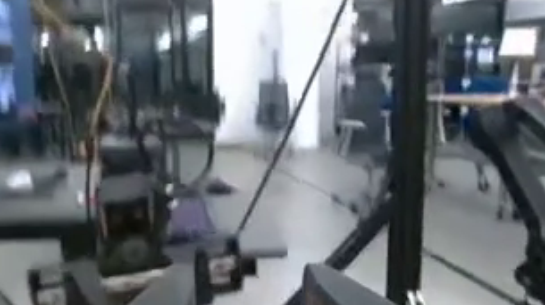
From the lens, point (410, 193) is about 0.770 meters away.
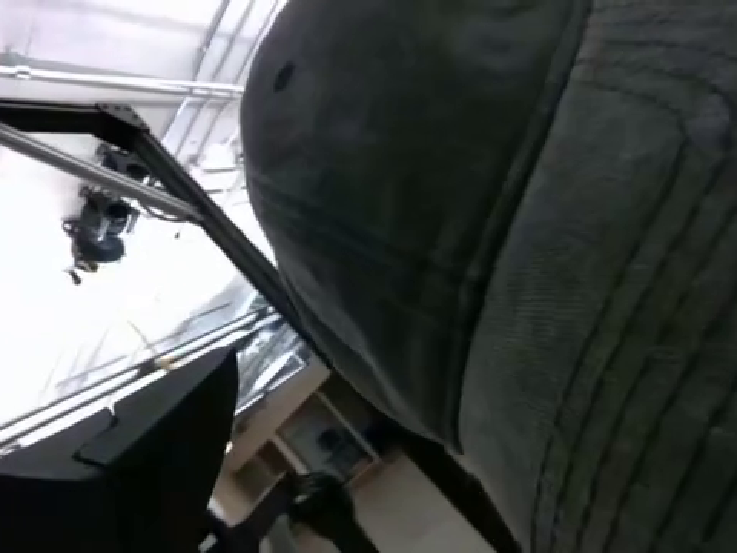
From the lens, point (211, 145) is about 3.076 meters away.
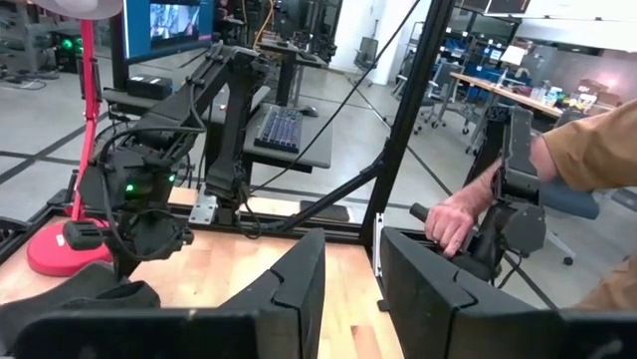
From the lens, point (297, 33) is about 3.564 meters away.
